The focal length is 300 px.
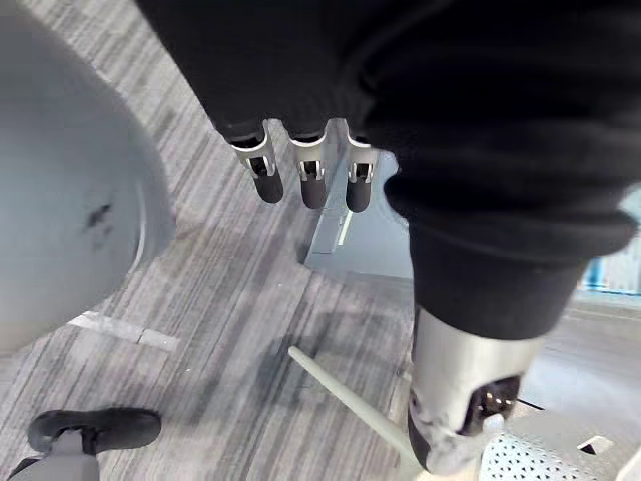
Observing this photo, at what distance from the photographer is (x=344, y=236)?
0.607 m

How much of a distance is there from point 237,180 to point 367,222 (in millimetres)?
285

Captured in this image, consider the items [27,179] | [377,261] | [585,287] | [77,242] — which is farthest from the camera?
[377,261]

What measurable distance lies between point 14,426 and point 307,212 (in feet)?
2.034

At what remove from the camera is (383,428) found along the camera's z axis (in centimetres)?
44.2

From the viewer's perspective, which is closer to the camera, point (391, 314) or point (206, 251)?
point (206, 251)

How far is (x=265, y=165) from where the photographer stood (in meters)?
0.150

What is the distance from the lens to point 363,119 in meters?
0.061

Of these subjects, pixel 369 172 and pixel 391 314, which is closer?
pixel 369 172

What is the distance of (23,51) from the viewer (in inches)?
3.85

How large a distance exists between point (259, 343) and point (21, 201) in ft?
1.984

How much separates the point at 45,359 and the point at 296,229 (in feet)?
1.604

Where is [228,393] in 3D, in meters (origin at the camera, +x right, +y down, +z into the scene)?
(-0.207, 0.297, 0.628)

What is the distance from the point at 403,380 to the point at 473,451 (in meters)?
0.897

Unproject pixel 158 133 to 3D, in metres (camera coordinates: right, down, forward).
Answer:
(-0.309, -0.210, 0.551)

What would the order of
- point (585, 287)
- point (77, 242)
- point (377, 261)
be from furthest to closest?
point (377, 261)
point (585, 287)
point (77, 242)

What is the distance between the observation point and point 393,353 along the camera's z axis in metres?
0.877

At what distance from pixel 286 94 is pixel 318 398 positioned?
0.787 metres

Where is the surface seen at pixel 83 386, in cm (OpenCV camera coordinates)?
(-40.4, 22.5, 49.7)

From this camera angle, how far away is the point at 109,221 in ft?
0.458

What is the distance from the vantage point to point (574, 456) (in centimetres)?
37.5

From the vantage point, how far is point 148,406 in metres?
0.550
